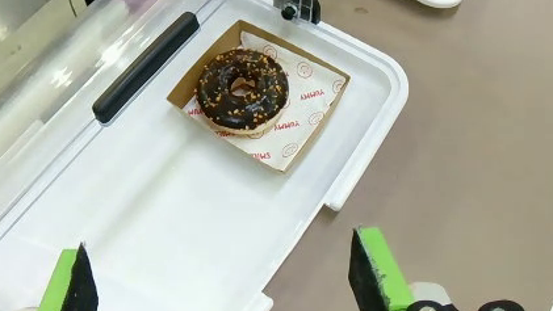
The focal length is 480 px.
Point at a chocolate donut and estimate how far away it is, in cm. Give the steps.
Pixel: (244, 71)
Opposite edges: (207, 66), (277, 115)
Size in the image = √((277 − 207)² + (115 − 66)²) = 85 px
Real size ≈ 8.9 cm
Distance = focal length × real size / size in the image = 480 × 8.9 / 85 = 50.3 cm
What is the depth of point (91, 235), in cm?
44.0
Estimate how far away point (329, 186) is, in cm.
43.9
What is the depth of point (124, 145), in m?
0.486
